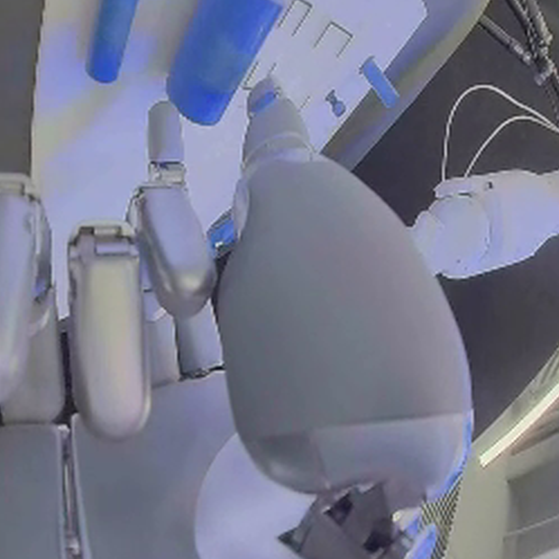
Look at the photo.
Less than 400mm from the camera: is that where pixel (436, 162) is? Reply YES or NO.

NO

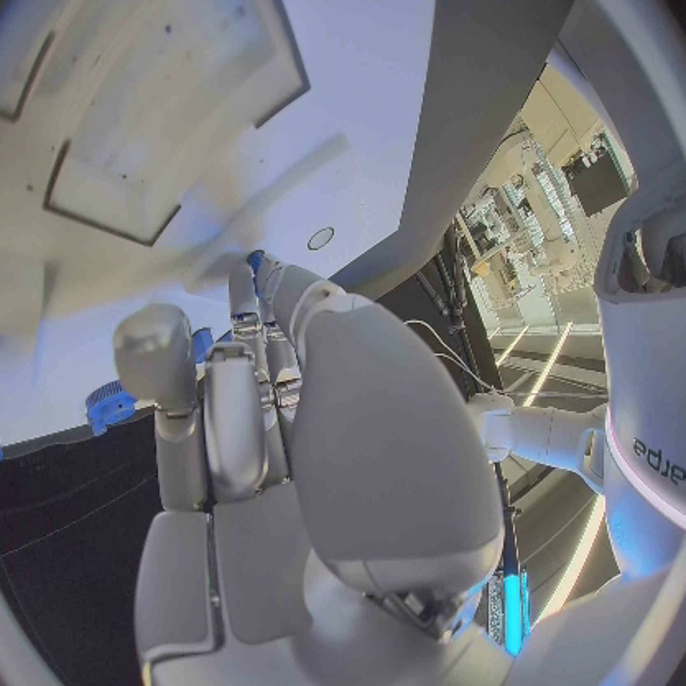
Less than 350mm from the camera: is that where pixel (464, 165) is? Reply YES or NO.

YES

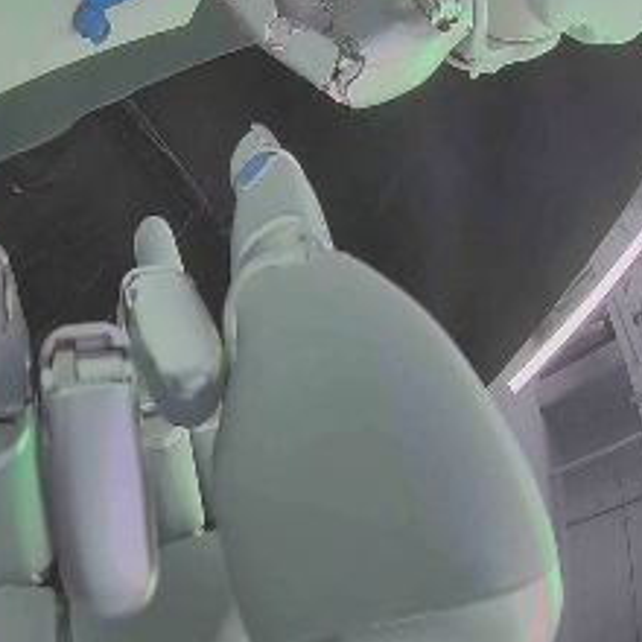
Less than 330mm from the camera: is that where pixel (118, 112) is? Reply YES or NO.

NO

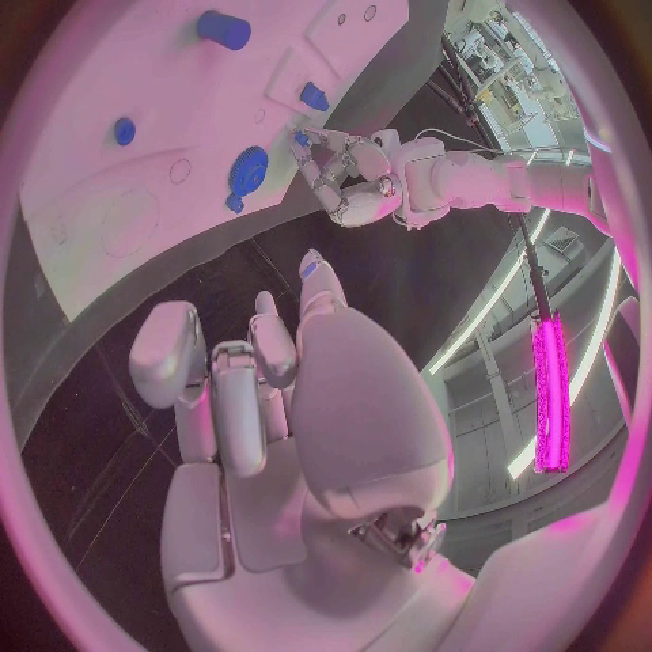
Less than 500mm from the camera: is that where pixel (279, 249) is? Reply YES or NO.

NO

